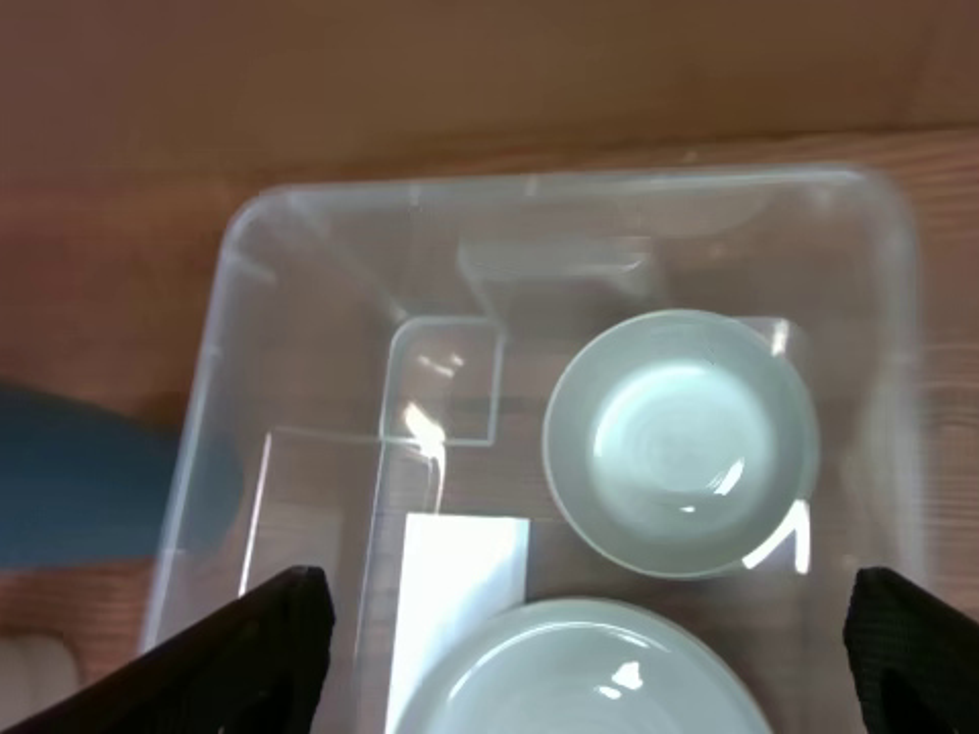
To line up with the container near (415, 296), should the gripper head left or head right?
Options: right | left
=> left
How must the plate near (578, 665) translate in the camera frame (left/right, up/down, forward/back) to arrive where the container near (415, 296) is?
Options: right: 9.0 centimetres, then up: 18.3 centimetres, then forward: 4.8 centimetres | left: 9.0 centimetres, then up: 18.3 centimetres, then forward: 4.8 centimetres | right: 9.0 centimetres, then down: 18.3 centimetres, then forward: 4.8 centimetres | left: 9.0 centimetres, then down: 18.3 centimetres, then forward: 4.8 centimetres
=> left: 9.0 centimetres, then up: 18.3 centimetres, then forward: 4.8 centimetres
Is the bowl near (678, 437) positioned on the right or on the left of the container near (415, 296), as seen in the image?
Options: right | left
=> right
